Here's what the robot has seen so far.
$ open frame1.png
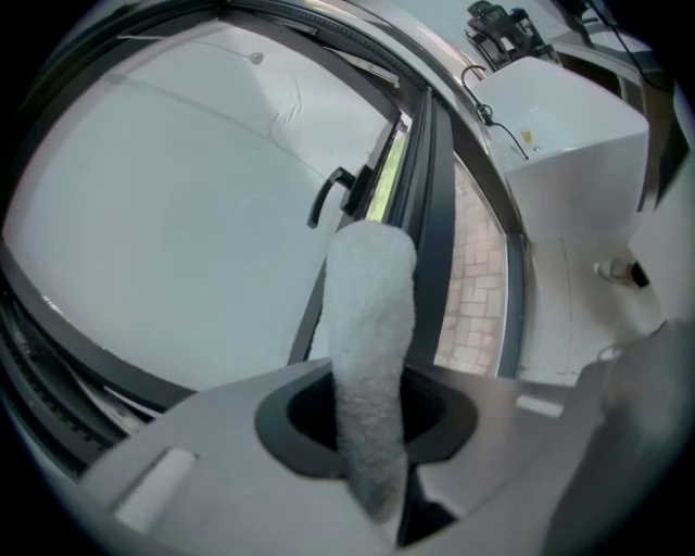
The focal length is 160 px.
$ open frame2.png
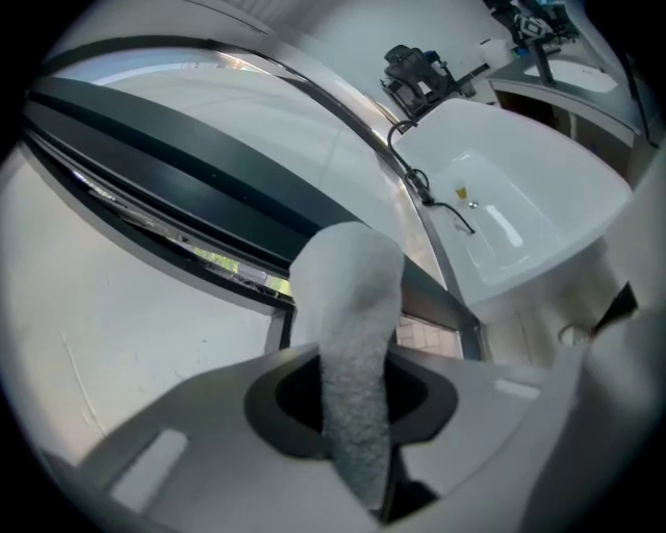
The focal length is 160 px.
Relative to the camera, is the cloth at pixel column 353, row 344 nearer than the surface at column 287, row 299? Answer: Yep
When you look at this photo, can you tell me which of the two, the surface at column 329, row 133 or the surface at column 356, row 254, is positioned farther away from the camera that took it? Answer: The surface at column 329, row 133
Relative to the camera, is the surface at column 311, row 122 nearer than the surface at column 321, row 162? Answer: Nope
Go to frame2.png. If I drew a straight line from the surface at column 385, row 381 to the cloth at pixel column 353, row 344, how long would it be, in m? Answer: 0.033 meters
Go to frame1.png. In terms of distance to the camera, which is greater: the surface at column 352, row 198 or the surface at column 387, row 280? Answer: The surface at column 352, row 198
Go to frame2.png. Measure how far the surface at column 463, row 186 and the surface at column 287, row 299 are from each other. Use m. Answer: 1.202 meters
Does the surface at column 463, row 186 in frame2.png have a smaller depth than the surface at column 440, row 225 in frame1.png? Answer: Nope
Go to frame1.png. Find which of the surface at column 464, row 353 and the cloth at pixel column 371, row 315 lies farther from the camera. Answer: The surface at column 464, row 353
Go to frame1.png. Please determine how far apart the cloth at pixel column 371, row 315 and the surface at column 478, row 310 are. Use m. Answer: 1.124 meters
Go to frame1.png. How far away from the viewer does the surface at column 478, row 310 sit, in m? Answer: 0.869 meters
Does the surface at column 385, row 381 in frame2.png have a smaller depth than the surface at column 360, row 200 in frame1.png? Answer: Yep
